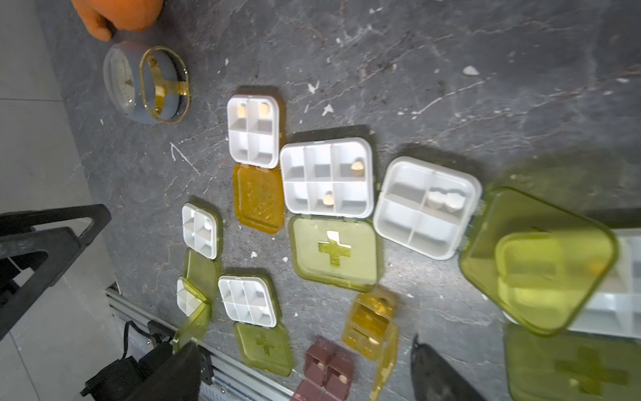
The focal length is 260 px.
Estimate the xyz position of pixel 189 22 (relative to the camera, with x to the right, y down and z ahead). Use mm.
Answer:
(-153, -192, 299)

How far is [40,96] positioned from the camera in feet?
1.736

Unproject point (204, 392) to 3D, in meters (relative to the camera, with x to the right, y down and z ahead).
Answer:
(-0.037, 0.057, 0.080)

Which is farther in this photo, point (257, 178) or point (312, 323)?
point (312, 323)

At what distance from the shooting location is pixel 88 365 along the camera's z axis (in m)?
0.636

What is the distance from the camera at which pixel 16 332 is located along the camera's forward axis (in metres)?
0.520

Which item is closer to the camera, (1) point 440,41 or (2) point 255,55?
(1) point 440,41

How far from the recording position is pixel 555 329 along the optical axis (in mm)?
181

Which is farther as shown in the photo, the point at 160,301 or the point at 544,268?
the point at 160,301

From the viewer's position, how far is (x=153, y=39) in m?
0.333

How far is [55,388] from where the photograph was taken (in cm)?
58.3

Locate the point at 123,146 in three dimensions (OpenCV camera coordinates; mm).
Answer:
(-337, -85, 432)

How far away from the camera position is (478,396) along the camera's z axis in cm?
6.9

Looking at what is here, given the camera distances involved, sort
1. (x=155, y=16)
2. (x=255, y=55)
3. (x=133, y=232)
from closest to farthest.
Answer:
(x=255, y=55), (x=155, y=16), (x=133, y=232)

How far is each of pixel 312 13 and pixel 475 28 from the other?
0.427 ft

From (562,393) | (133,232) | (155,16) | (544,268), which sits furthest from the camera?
(133,232)

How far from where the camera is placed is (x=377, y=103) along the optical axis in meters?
0.226

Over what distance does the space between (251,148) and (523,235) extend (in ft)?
0.804

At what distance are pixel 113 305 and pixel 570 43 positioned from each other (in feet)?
2.983

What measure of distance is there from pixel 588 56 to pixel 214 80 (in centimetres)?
32.0

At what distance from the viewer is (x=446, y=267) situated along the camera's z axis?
230 millimetres

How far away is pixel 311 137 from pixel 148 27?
239 mm

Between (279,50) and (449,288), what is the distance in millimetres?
261
